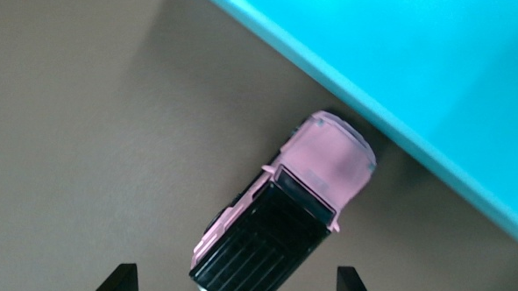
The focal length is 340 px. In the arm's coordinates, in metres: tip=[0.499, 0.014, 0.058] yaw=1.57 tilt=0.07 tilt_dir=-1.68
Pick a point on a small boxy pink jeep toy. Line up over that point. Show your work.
Small boxy pink jeep toy: pixel (282, 222)
Going straight down, the gripper lands at: (243, 259)
Offset right in the image ≈ 0.021 m
Offset up in the image ≈ 0.020 m
Image right, in the arm's axes = (cos(yaw), sin(yaw)) = (cos(1.57), sin(1.57)) = (0.001, 1.000)
Image up, in the arm's axes = (-sin(yaw), cos(yaw)) = (-1.000, 0.001)
Move = offset right · image right + offset up · image up = 0.021 · (0.001, 1.000) + 0.020 · (-1.000, 0.001) = (-0.020, 0.021) m
Goal = tip + move = (0.499, 0.014) + (-0.020, 0.021) = (0.479, 0.035) m
Distance to move = √((-0.020)² + 0.021²) = 0.029 m
Lined up before moving (within 0.02 m)? 0.029 ≥ 0.02, so no
